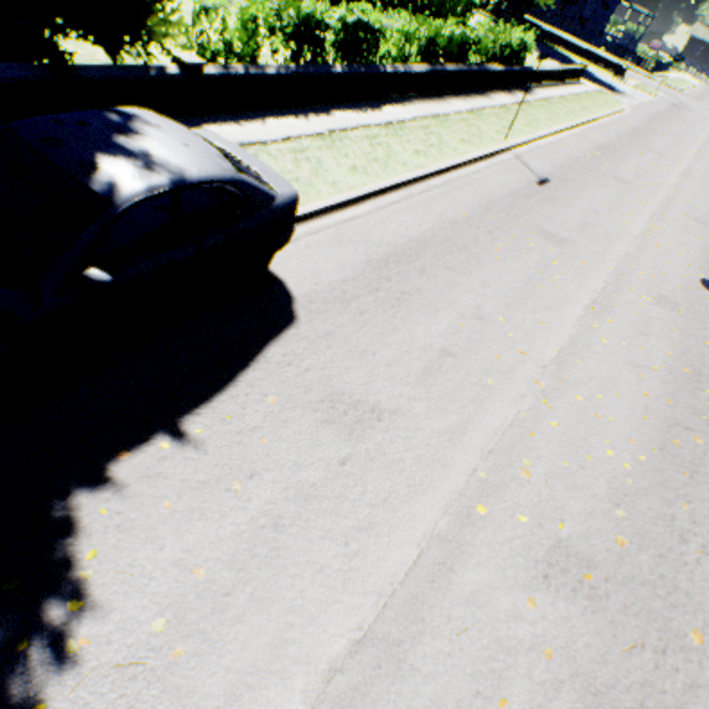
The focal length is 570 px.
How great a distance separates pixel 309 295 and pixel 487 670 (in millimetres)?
4888

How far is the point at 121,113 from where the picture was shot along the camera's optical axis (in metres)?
6.00

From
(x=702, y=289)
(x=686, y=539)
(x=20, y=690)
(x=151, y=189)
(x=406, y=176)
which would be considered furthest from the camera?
(x=702, y=289)

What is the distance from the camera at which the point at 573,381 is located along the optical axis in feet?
26.0

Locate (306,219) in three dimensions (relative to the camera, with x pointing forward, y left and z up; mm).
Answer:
(9262, 737, 2123)

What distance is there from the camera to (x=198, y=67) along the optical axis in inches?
410

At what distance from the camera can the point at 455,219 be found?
36.7ft

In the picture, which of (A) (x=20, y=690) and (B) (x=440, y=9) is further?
(B) (x=440, y=9)

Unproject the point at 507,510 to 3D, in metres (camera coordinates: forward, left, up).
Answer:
(5.67, -1.56, -1.58)

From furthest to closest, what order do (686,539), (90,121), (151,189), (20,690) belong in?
(686,539), (90,121), (151,189), (20,690)

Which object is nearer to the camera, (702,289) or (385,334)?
(385,334)

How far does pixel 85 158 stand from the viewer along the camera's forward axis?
5181mm

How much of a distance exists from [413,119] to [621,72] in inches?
1445

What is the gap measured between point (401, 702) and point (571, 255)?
9.84 meters

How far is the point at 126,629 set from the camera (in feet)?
12.7

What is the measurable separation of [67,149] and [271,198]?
2.17 meters

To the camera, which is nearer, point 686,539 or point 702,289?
point 686,539

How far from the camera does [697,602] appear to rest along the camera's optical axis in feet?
17.9

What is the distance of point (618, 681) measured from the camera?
456 centimetres

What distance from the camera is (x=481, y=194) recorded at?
42.1 ft

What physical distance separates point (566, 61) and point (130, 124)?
4213 centimetres

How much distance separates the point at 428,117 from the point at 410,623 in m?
14.5

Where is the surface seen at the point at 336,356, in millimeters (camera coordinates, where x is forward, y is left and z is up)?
(6794, 190, -30)
